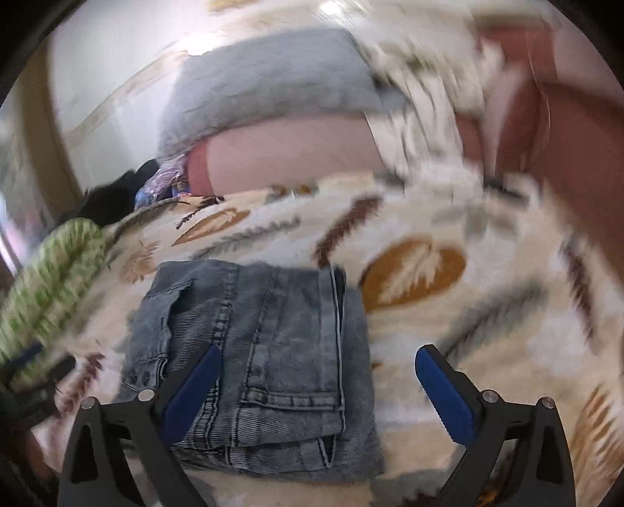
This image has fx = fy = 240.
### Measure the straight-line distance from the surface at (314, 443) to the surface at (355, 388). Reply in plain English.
About 5.1 centimeters.

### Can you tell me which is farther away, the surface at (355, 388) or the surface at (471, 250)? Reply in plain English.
The surface at (471, 250) is further away.

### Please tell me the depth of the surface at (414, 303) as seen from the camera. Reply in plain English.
Somewhere near 24.2 centimeters.

